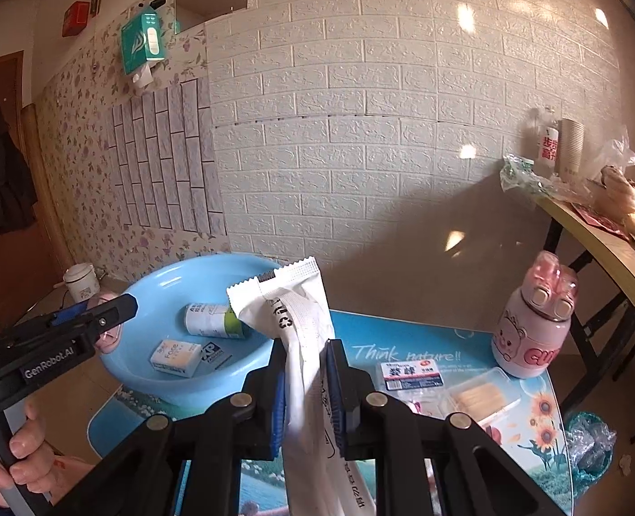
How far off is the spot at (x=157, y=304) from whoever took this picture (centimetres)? Around 35.3 cm.
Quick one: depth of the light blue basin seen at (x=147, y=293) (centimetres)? Around 34.2 cm.
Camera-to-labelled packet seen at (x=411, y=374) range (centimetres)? Around 28.4 cm.
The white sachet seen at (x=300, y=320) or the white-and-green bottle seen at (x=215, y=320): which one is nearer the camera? The white sachet.
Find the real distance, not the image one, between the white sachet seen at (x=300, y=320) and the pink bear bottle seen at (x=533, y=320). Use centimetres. Around 30.3 cm.
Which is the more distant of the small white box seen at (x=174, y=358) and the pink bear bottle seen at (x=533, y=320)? The small white box.
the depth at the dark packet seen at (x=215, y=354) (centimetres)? Around 34.2 cm.
